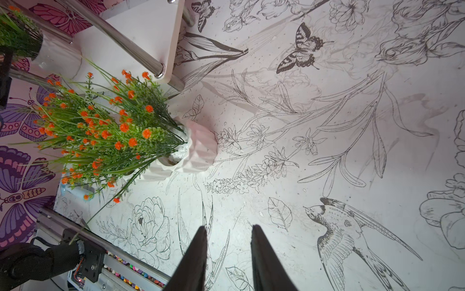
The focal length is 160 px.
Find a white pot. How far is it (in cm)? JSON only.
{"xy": [58, 58], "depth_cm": 45.0}
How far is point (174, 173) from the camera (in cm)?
35.7
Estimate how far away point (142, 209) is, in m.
0.380
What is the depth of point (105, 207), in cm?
43.8
